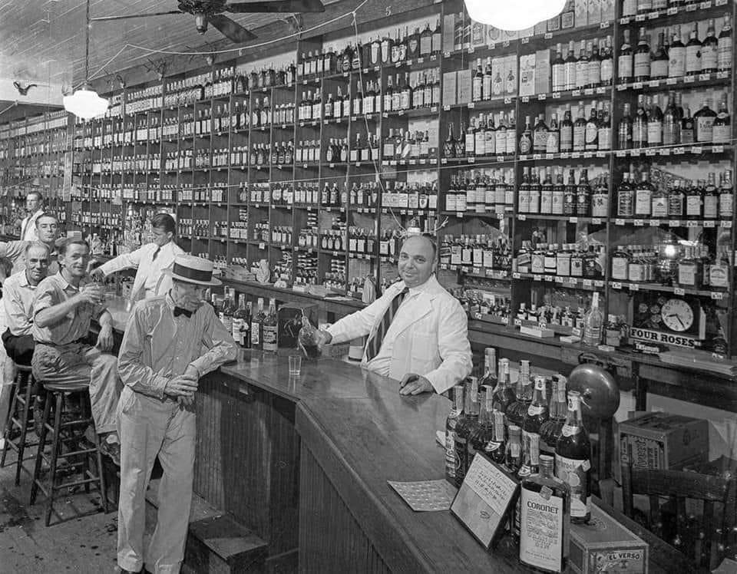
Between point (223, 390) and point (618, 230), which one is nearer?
point (223, 390)

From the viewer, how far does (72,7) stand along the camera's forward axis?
7148 millimetres

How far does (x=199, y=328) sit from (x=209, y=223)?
5.50 metres

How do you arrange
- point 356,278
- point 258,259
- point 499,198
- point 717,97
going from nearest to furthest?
point 717,97, point 499,198, point 356,278, point 258,259

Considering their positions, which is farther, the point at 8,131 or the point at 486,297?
the point at 8,131

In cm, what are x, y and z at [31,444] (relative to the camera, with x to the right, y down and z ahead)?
(-219, 103, 444)

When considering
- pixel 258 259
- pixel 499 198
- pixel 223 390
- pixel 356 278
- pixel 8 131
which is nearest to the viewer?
pixel 223 390

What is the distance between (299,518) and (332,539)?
769 millimetres

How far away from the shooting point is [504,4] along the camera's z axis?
7.66 feet

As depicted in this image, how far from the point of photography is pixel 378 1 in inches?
243

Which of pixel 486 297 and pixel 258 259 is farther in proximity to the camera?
pixel 258 259

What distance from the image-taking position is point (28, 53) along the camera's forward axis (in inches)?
356

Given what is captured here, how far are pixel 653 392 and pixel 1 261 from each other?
5.74 meters

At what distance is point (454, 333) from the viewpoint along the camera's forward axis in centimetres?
330

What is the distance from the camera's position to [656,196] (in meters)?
4.21

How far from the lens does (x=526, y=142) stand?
4.91m

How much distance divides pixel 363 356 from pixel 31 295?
239 centimetres

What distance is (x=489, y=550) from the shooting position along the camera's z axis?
142cm

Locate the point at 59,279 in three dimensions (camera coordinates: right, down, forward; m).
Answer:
(-1.89, -0.04, 4.16)

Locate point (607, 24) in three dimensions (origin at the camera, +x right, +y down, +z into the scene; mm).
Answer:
(1536, -1689, 4383)

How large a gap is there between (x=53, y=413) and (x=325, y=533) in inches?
126

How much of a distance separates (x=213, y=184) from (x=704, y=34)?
590 cm

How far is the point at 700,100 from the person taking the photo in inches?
166
